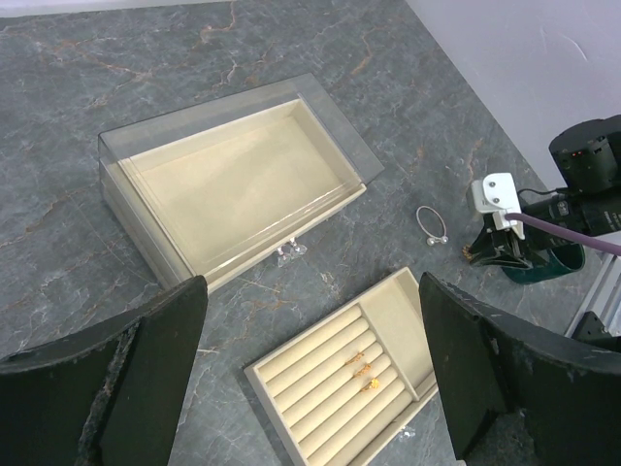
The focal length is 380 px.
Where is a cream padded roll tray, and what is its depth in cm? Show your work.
Pixel: (328, 412)
Endpoints: (322, 320), (395, 434)
Span in the image = sqrt((395 - 322)^2 + (434 - 320)^2) = 135 px
Physical span ≈ 13.3 cm
Distance from the camera = focal length * physical span / span in the image = 380 * 13.3 / 135 = 37.4 cm
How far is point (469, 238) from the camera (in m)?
0.587
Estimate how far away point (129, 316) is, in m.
0.101
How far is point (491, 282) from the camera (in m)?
0.571
